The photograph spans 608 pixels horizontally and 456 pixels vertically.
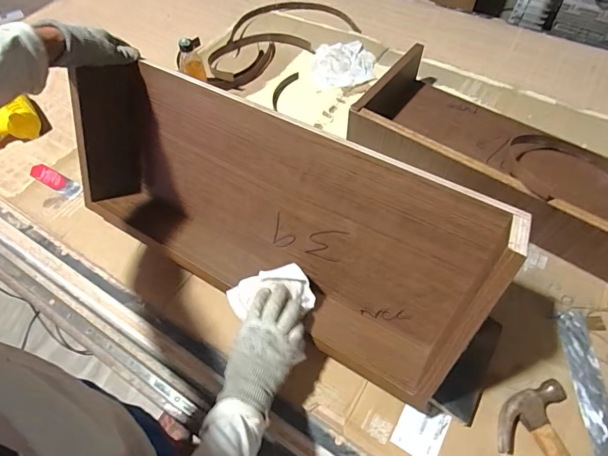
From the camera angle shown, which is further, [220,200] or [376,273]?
[220,200]

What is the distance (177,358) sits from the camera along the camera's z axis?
68.6cm

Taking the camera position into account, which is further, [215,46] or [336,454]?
[215,46]

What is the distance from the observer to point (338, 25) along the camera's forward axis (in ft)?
3.855

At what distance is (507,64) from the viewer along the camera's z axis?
3.530 ft

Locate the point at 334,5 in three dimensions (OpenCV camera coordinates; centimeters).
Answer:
(9.5, -69.7, 121.7)

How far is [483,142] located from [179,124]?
0.640 metres

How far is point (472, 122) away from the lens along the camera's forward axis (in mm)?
898

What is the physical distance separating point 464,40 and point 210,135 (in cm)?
85.9

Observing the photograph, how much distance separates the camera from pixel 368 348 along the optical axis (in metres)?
0.605

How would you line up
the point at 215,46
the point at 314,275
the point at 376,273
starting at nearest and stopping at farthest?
1. the point at 376,273
2. the point at 314,275
3. the point at 215,46

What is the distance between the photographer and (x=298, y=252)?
66.7 centimetres

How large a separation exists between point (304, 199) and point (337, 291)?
172mm

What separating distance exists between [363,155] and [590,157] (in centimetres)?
59.1

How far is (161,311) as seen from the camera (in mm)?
702

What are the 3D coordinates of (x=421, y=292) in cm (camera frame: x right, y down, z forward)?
(17.6, 9.6, 58.2)

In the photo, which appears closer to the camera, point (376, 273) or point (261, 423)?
point (261, 423)

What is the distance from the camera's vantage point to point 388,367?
1.893 ft

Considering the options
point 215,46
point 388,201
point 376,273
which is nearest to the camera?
point 388,201

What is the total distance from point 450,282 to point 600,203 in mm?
440

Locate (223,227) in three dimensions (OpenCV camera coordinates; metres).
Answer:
(-0.152, -0.001, 0.725)

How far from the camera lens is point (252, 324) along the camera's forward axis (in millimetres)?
565

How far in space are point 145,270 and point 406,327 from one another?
1.626ft
